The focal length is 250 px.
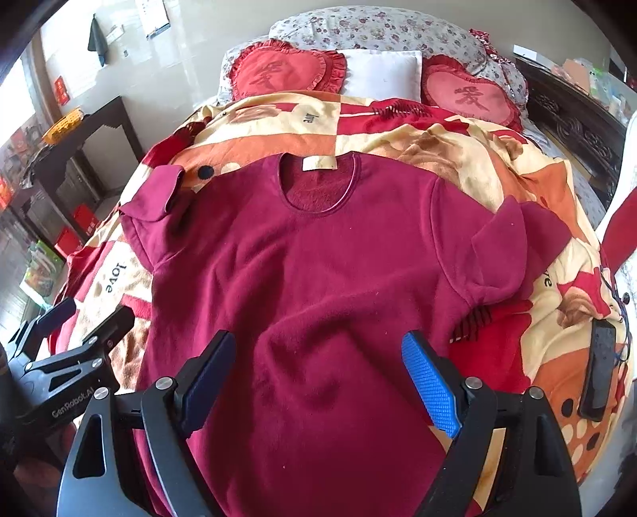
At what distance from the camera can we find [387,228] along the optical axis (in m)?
0.260

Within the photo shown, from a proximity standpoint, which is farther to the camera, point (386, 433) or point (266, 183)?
point (266, 183)

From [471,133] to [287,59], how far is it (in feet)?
2.070

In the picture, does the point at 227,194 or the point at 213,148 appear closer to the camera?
the point at 227,194

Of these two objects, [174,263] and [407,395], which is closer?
[407,395]

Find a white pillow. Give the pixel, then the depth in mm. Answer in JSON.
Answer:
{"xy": [383, 70], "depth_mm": 583}

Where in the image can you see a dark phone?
(598, 370)

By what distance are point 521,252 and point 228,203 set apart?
1.182 ft

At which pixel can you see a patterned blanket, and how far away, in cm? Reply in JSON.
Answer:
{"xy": [458, 159], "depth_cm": 30.5}

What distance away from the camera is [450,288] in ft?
0.676

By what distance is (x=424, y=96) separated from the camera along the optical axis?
659 millimetres

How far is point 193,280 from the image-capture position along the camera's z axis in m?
0.258

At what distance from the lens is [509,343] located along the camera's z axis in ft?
0.616

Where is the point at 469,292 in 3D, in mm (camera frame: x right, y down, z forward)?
(140, 23, 197)

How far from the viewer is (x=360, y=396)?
0.170m

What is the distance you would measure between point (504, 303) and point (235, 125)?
0.522m

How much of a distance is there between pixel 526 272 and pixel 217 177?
41.6cm

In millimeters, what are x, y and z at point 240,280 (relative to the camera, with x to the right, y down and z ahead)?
(-84, 14, 253)

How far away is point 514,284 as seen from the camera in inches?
6.72

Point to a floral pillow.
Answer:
(377, 30)

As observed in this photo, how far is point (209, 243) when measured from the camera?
287 millimetres
